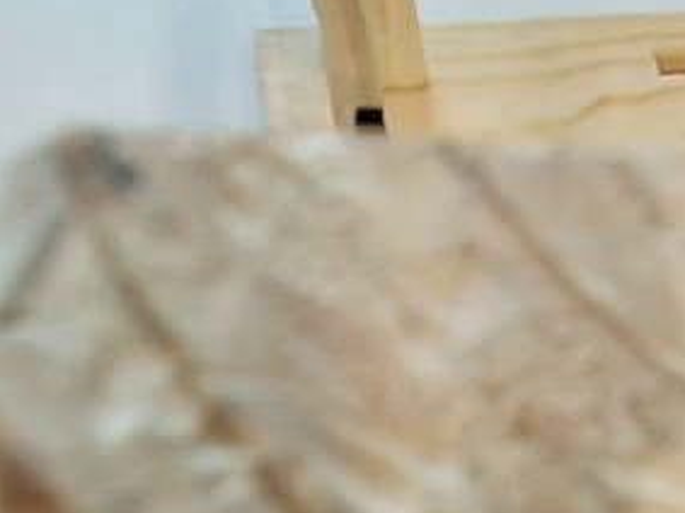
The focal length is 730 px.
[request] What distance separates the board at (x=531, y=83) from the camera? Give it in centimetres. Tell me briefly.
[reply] The board at (x=531, y=83) lies at roughly 30.5 centimetres from the camera.
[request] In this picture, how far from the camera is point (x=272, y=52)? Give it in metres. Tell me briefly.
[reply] The estimated depth of point (x=272, y=52) from the camera is 0.327 metres.
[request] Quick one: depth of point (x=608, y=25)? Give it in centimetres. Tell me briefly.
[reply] Measured from the camera, point (x=608, y=25) is 31.7 centimetres away.
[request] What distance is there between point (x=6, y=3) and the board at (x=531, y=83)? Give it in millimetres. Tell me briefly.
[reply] As the crow flies, point (x=6, y=3) to the board at (x=531, y=83) is 221 millimetres.
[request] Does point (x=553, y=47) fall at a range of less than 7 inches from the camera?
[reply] nope
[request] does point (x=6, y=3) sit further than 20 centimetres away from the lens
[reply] yep
